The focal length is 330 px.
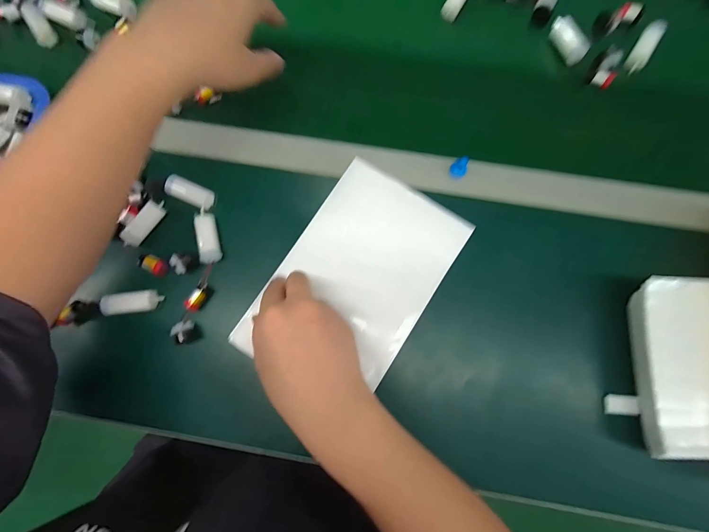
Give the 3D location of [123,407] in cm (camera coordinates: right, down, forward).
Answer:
(-25.0, 15.3, 35.9)

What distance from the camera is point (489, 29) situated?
1.472ft

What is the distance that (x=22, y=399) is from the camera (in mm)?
220

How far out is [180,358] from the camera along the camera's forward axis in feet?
1.289

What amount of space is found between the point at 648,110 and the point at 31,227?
2.020 feet

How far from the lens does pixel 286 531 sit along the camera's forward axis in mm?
249

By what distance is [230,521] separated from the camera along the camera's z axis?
0.793ft

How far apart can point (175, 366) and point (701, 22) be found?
770 mm

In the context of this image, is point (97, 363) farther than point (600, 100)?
No

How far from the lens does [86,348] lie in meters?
0.356

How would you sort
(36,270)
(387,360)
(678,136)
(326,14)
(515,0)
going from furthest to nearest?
(326,14) > (515,0) > (678,136) > (387,360) > (36,270)

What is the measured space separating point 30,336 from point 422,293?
33.2 centimetres

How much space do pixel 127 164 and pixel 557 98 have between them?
1.649 feet

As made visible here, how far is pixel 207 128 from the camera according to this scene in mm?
364

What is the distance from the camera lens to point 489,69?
0.472 metres

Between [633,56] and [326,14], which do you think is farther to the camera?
[326,14]

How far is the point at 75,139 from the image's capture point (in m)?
0.230

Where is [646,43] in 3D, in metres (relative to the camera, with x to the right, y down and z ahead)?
(0.350, -0.267, 0.398)

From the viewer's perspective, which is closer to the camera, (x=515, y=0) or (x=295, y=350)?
(x=295, y=350)

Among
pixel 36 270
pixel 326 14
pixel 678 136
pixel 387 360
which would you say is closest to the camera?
pixel 36 270

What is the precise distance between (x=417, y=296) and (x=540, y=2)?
0.403 meters

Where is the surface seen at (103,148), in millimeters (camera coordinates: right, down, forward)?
(-184, -86, 243)

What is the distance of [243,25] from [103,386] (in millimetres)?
383
